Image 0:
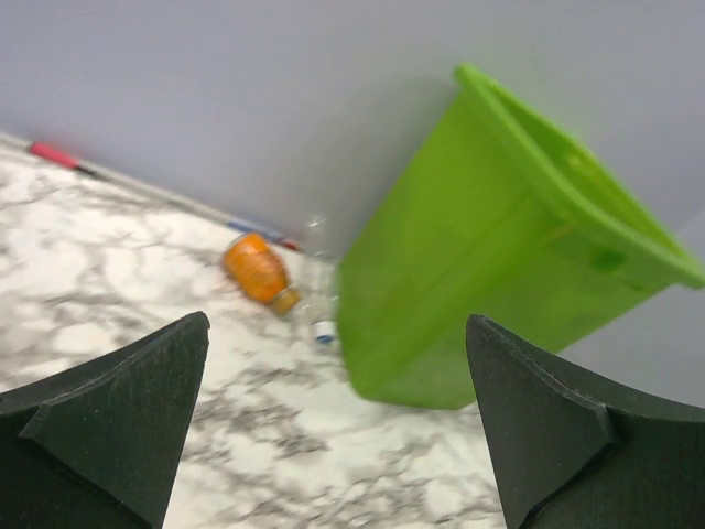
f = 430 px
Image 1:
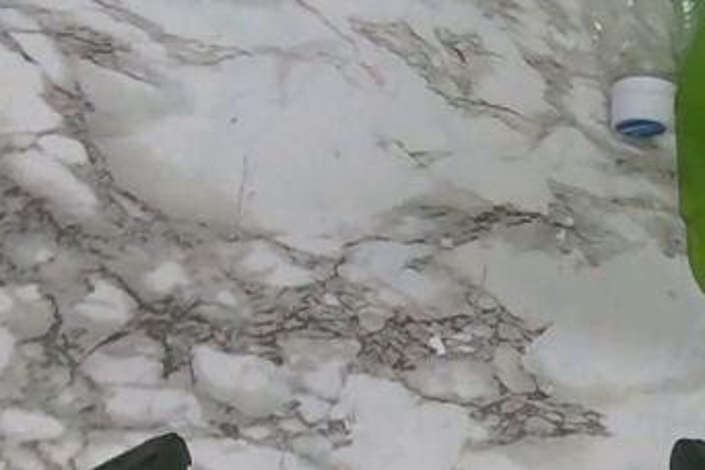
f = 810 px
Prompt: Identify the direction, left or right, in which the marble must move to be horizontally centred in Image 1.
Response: right

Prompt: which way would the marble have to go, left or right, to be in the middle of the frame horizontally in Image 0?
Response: right

